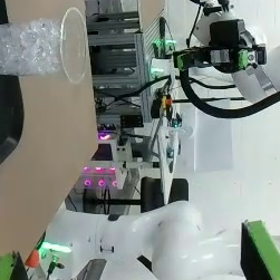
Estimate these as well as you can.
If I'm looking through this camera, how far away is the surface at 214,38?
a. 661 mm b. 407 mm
a
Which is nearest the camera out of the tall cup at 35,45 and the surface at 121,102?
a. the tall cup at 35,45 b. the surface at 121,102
a
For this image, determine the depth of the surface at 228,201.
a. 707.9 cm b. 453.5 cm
b
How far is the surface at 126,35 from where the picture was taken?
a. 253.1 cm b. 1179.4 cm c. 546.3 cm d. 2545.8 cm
a
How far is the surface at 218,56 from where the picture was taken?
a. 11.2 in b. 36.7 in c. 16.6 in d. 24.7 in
d
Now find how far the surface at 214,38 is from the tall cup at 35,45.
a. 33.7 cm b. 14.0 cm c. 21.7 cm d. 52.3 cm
a
